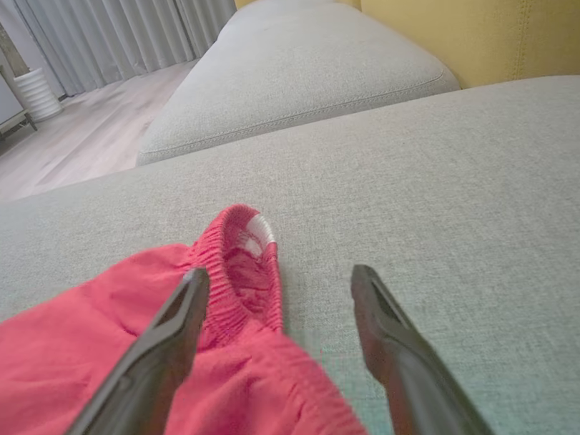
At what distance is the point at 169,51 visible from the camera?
3473 millimetres

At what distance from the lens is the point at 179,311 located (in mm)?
86

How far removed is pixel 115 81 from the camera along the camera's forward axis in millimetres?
3597

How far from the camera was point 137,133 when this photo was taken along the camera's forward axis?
6.303 feet

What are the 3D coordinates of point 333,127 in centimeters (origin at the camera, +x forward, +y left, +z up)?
(36.8, -4.4, 9.0)

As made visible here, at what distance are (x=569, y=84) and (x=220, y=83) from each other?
539 mm

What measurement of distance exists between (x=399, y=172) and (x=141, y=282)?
18.7 centimetres

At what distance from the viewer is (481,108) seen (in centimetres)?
33.0

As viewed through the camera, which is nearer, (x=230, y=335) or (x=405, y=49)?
(x=230, y=335)

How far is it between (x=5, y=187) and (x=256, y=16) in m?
1.494

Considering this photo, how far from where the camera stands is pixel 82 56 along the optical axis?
11.334 ft

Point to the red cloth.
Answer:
[102,364]

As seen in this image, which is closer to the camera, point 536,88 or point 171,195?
point 171,195

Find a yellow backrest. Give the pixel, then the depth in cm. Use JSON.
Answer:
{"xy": [532, 13], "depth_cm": 45.0}

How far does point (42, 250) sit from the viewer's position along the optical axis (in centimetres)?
27.8

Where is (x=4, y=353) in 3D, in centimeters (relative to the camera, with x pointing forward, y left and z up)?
(14.6, 12.8, -6.1)

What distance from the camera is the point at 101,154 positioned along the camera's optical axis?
1774 millimetres

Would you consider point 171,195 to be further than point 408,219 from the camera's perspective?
Yes

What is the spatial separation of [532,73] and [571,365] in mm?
476
